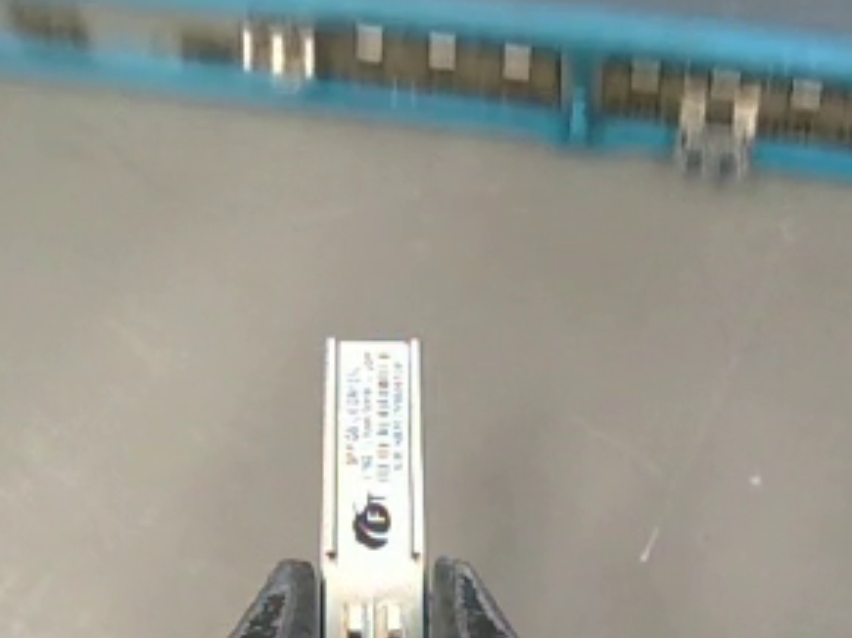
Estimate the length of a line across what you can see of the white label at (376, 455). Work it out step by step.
Actual size ≈ 2.7 cm
Opposite edges: (376, 348), (376, 554)
Size in the image = 554 − 348 = 206 px
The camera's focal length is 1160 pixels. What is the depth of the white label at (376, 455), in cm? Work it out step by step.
Depth = focal length × actual size / size in the image = 1160 × 2.7 / 206 = 15.2 cm
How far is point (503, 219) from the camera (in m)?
0.230
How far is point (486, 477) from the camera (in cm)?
21.8
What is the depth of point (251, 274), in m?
0.235
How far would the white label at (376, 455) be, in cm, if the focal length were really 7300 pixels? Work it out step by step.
Depth = focal length × actual size / size in the image = 7300 × 2.7 / 206 = 95.7 cm
